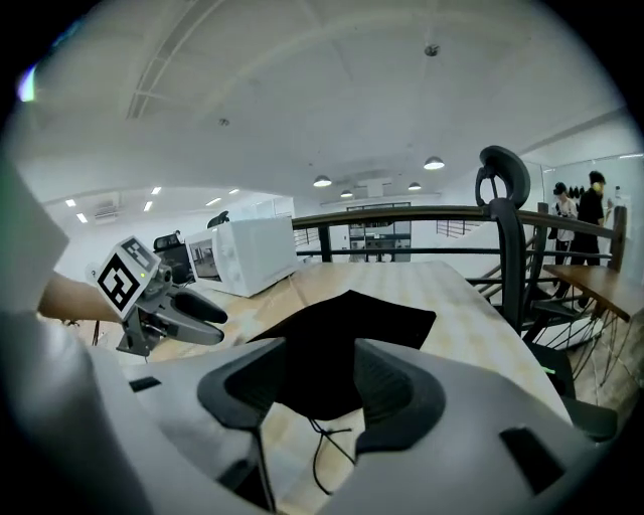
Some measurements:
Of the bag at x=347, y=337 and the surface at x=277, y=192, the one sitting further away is the surface at x=277, y=192.
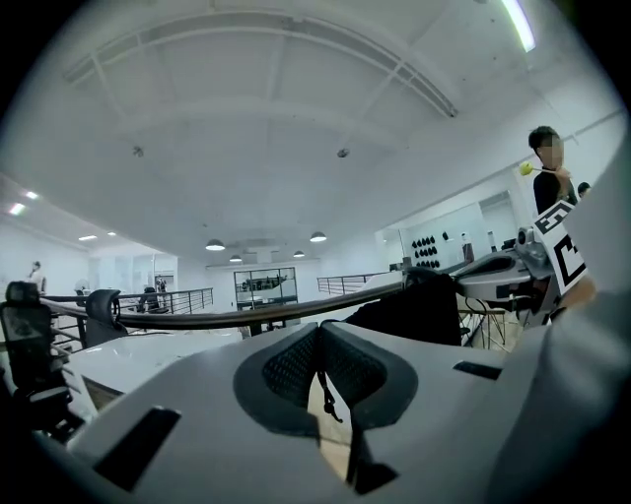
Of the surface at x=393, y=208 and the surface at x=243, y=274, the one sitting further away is the surface at x=243, y=274.
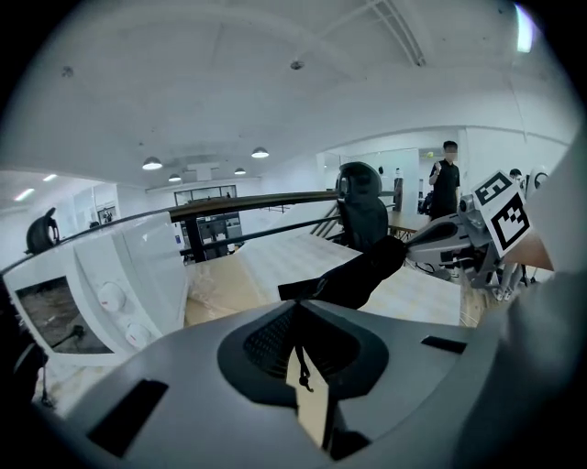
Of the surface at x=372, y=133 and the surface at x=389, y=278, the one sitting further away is the surface at x=372, y=133.
